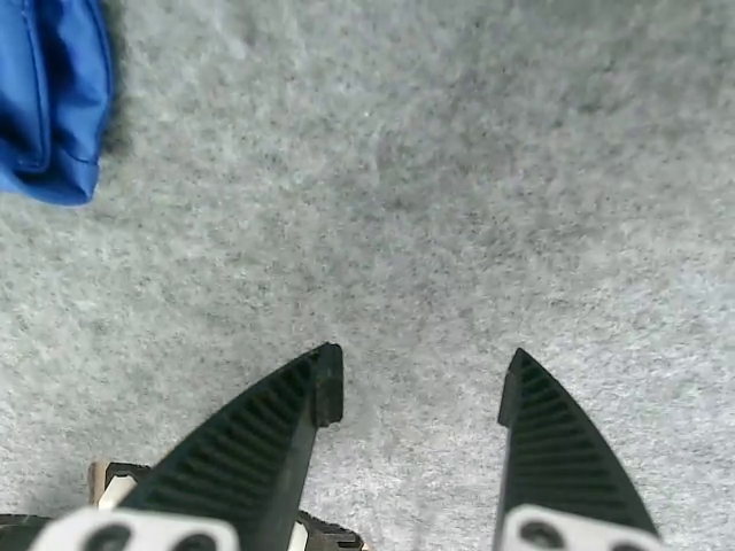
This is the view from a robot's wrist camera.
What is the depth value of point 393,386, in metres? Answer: 0.197 metres.
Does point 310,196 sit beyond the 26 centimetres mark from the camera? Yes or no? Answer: No.
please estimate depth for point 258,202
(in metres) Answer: 0.159 metres.
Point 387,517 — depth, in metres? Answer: 0.248 metres.
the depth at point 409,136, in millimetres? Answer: 142 millimetres.
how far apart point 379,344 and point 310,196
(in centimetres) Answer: 6.1 centimetres.
